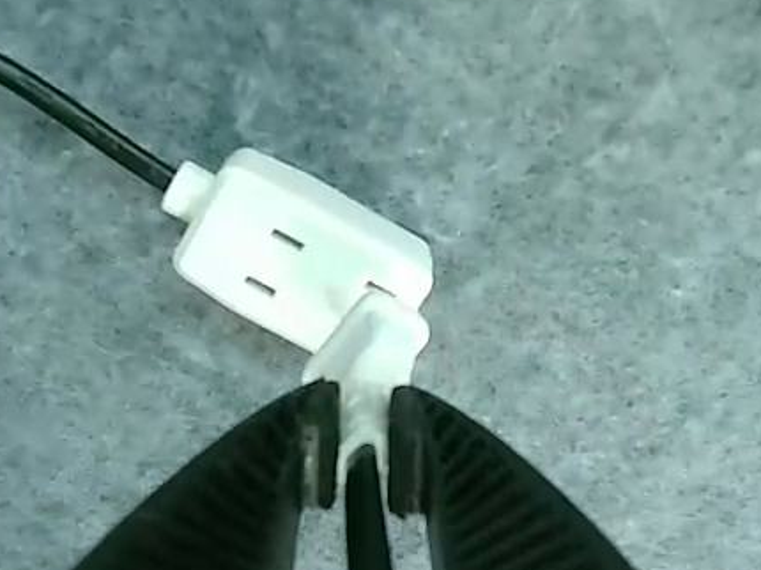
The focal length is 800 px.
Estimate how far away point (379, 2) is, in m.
0.162
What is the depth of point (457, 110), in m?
0.170
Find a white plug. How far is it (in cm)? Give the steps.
Pixel: (287, 252)
Endpoints: (169, 185), (362, 294)
Apparent size = sqrt((362 - 169)^2 + (294 - 185)^2) = 222 px
Real size: about 4.6 cm
Distance = focal length * real size / apparent size = 800 * 4.6 / 222 = 16.6 cm
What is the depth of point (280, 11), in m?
0.163
